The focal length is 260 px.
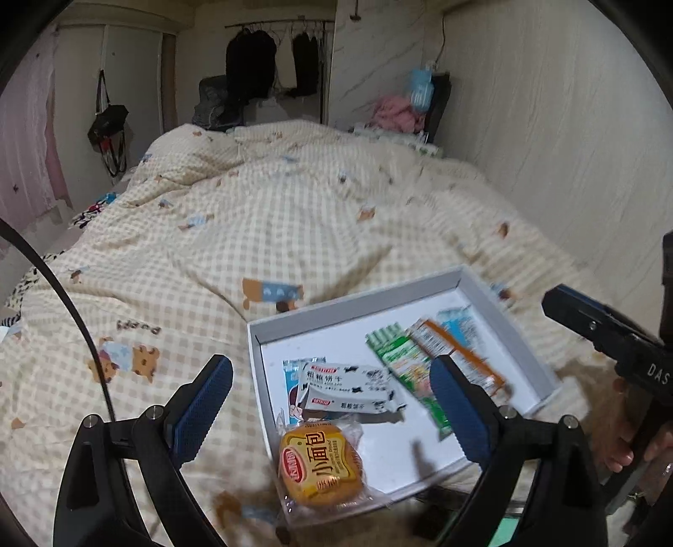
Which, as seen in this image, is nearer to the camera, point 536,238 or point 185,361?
point 185,361

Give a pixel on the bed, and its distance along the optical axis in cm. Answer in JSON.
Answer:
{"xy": [252, 219], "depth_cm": 31.9}

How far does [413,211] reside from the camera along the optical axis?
0.425m

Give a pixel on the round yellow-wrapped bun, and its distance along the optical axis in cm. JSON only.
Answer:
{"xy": [321, 465], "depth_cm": 13.5}

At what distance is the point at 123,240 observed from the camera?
315 millimetres

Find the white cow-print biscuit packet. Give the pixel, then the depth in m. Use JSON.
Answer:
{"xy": [346, 386], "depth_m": 0.199}

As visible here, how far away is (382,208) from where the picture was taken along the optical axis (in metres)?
0.347

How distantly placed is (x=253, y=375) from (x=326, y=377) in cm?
6.3

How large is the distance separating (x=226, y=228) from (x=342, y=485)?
0.316m

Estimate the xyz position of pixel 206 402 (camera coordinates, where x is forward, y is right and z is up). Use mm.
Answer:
(81, -46, -43)

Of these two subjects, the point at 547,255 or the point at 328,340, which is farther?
the point at 547,255

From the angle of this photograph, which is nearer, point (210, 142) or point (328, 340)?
point (328, 340)

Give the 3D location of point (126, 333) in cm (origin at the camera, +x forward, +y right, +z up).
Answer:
(18.2, -18.8, -4.2)

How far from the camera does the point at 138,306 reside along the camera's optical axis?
8.62 inches

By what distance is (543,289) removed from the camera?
27.6 cm

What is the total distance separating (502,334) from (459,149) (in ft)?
4.059

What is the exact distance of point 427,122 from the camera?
120.5cm

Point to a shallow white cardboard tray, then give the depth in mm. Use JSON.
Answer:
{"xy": [358, 301], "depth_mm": 273}

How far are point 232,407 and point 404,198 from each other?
566 millimetres

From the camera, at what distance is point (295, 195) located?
1.235 ft

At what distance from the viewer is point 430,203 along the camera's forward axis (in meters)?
0.439
